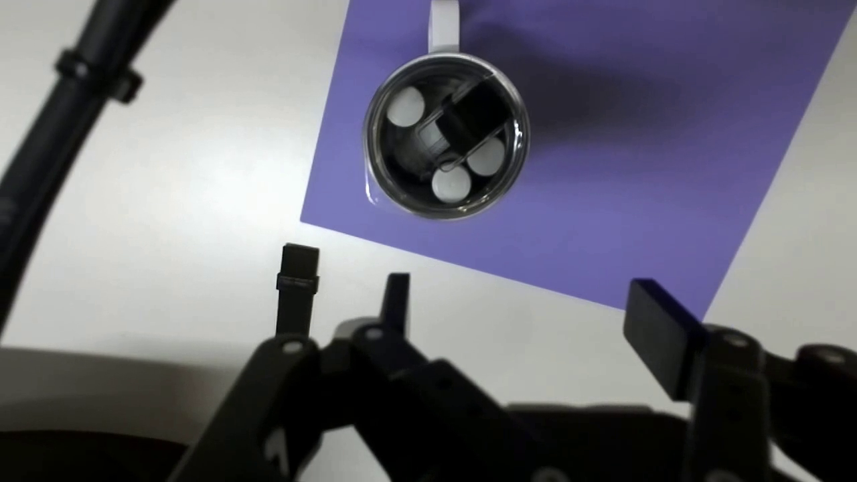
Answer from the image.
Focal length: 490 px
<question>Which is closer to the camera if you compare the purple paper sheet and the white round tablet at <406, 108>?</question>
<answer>the white round tablet</answer>
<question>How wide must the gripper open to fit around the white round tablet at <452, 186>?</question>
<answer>1.9 cm</answer>
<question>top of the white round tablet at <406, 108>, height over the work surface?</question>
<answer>10.0 cm</answer>
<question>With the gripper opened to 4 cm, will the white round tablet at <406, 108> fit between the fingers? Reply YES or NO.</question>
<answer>YES</answer>
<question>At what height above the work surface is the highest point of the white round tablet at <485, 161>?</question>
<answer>12.4 cm</answer>
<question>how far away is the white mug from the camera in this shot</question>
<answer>24.1 cm</answer>
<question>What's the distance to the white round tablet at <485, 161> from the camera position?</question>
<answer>23.7 cm</answer>
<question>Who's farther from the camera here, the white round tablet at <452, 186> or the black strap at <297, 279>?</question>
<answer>the black strap</answer>
